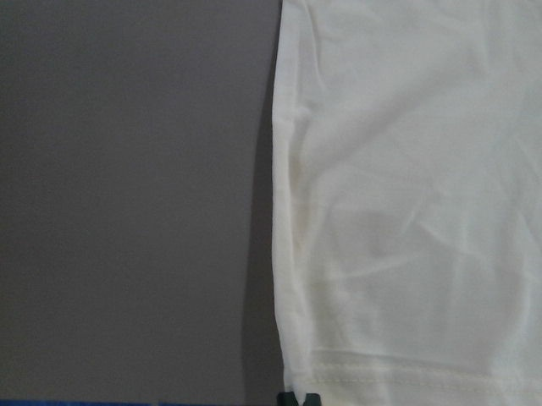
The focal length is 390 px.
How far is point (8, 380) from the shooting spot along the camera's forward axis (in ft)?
0.553

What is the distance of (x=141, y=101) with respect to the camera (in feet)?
0.580

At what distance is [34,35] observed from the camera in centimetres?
17.5

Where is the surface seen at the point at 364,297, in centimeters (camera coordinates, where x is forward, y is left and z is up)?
(17.8, -4.2, -4.2)

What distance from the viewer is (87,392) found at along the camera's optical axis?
17.0cm

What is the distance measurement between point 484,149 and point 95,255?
18.3 cm

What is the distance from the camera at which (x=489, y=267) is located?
183 mm

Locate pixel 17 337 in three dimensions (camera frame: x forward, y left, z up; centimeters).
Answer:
(17.0, 11.0, -5.7)

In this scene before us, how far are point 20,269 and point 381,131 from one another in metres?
0.171

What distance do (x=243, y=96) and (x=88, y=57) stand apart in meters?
0.071

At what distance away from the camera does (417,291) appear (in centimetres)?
18.0

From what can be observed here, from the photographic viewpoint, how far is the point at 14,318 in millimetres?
170

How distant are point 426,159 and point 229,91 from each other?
9.5 cm

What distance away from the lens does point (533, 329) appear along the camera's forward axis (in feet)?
0.598

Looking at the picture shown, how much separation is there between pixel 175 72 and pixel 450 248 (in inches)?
5.87

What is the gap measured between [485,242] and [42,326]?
20.2 centimetres

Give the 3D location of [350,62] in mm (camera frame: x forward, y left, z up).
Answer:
(181, -36, 66)

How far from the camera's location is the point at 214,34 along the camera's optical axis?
0.180 meters
